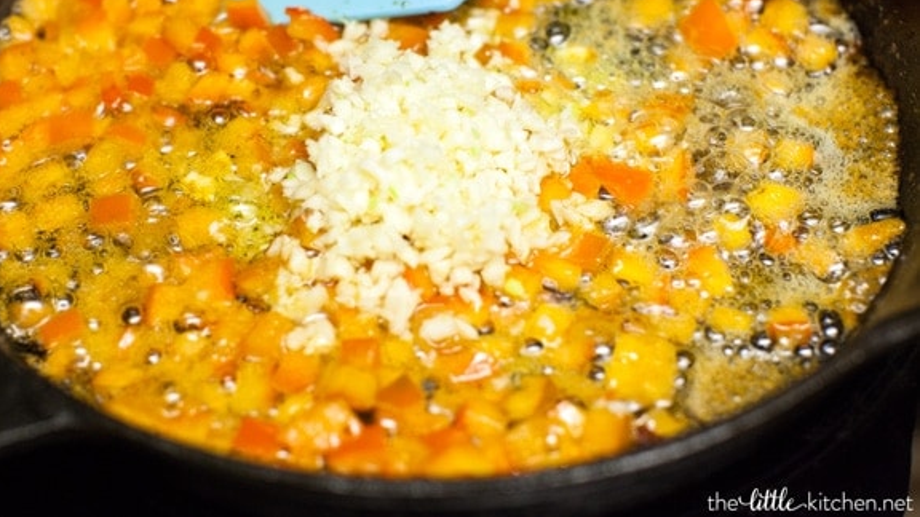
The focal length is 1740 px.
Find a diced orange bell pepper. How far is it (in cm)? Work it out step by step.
Pixel: (708, 29)
Endpoints: (693, 7), (727, 56)
Span in the image = √((727 - 693)² + (56 - 7)²) = 60 px
Physical span ≈ 1.5 cm
Distance = focal length × physical span / span in the image = 1740 × 1.5 / 60 = 43.5 cm
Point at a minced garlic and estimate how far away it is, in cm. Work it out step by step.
Pixel: (419, 174)
Endpoints: (291, 315), (511, 66)
Span in the image = √((511 - 291)² + (315 - 66)²) = 332 px
Physical span ≈ 7.6 cm
Distance = focal length × physical span / span in the image = 1740 × 7.6 / 332 = 39.8 cm
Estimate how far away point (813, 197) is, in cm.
41.8
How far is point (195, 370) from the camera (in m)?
0.387
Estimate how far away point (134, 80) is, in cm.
44.2
